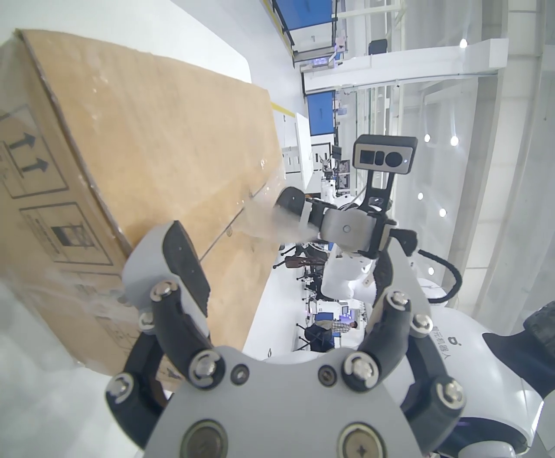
the surface at <71, 287> vs the surface at <469, 297> nearer camera:
the surface at <71, 287>
the surface at <437, 153> vs the surface at <82, 173> nearer camera:
the surface at <82, 173>
the surface at <102, 53> vs the surface at <484, 209> nearer camera:
the surface at <102, 53>
the surface at <105, 129> z-depth:
7.9 centimetres
3D distance between the surface at <82, 173> and the surface at <105, 129>:
2.0 centimetres
